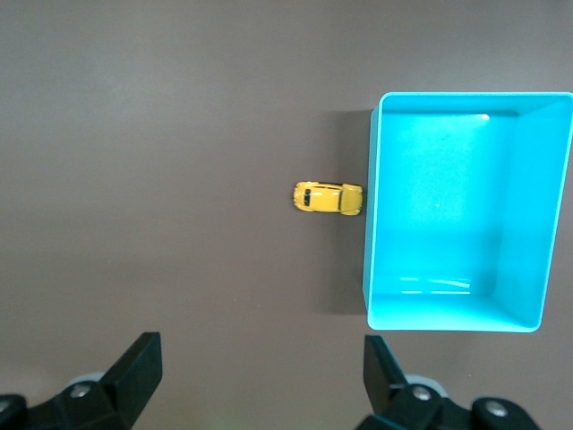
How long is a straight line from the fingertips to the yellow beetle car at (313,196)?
38.0 cm.

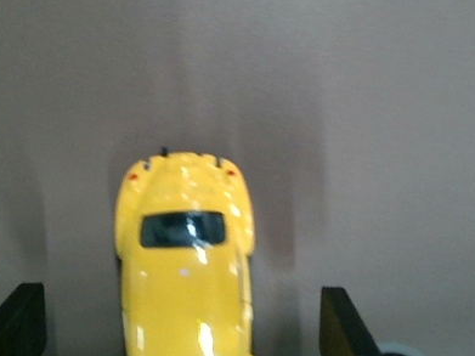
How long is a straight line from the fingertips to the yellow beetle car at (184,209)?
4.2 cm.

